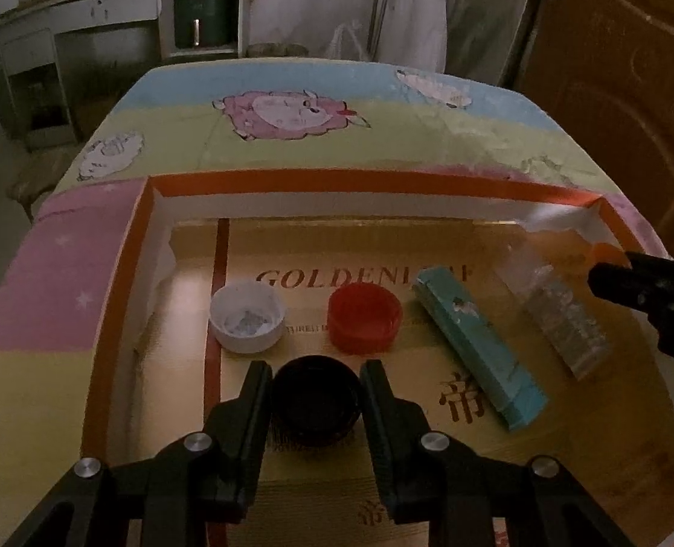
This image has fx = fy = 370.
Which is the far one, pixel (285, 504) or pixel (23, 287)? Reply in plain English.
I think pixel (23, 287).
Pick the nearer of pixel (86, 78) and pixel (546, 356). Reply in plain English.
That would be pixel (546, 356).
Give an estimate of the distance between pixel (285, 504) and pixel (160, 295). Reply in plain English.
My estimate is 10.5 centimeters.
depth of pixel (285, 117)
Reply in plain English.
Depth: 29.2 centimeters.
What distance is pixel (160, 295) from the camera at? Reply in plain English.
It's roughly 15.6 centimeters from the lens.
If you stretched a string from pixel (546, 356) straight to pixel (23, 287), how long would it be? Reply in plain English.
27.3 centimeters or so.
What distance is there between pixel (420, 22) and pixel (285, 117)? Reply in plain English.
I get 109.8 centimeters.
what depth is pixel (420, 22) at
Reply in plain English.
It's about 104.0 centimeters away.
